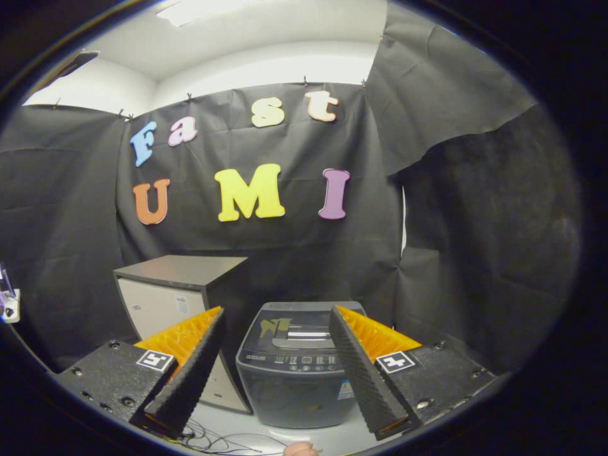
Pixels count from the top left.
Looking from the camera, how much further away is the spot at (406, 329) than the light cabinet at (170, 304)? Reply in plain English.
Close to 36.3 cm.
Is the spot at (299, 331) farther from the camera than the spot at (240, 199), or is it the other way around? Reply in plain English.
the spot at (240, 199)
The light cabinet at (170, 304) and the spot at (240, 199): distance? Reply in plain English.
Roughly 72.3 cm.
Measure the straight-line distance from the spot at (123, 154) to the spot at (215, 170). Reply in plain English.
I'd say 85.3 cm.
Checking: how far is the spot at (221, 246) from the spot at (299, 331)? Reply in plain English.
It's about 70.9 cm.
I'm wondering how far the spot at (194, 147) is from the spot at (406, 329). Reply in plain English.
My estimate is 161.8 cm.
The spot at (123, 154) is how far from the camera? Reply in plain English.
93.3 cm.
